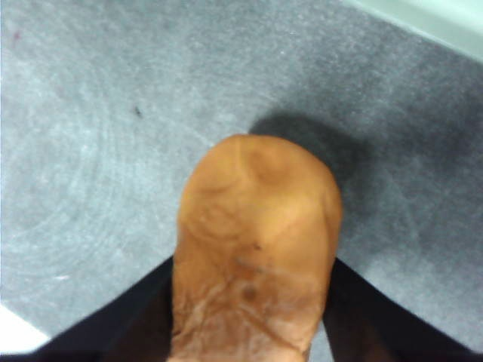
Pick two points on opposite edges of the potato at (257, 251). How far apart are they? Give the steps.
Real size ≈ 4.4 cm
Edge pixels: (177, 245), (335, 257)
Size in the image = √((335 − 177)² + (257 − 245)²) = 158 px
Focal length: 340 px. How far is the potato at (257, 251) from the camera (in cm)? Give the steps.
Distance = focal length × real size ÷ size in the image = 340 × 4.4 ÷ 158 = 9.5 cm
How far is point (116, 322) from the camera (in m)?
0.077
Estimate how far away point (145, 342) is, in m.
0.085
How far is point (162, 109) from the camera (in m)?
0.137
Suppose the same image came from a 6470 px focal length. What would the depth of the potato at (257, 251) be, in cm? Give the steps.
Distance = focal length × real size ÷ size in the image = 6470 × 4.4 ÷ 158 = 180.2 cm
